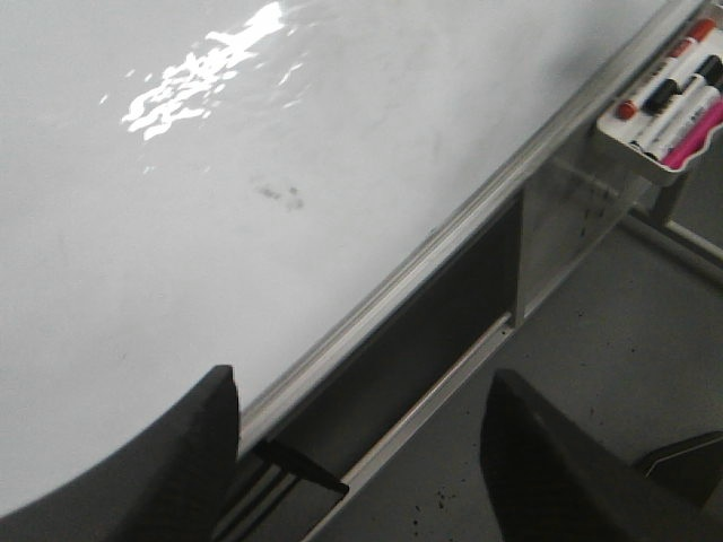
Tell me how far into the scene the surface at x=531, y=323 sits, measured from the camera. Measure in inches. It's 47.6 inches away.
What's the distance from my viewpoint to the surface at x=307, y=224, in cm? Roughly 29.8 centimetres.
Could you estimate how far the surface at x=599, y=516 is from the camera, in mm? Around 67 millimetres.
